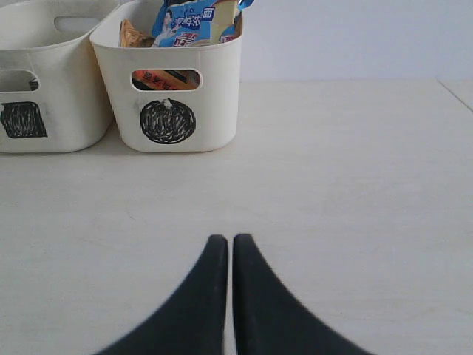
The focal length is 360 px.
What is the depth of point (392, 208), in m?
0.385
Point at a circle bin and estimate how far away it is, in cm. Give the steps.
Position in the image: (208, 107)
Endpoints: (103, 76), (239, 76)
Size in the image = 239 - 103 = 136 px
Real size ~ 15.5 cm
Depth = focal length * real size / size in the image = 360 * 15.5 / 136 = 41.0 cm
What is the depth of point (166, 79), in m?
0.477
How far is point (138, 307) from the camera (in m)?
0.297
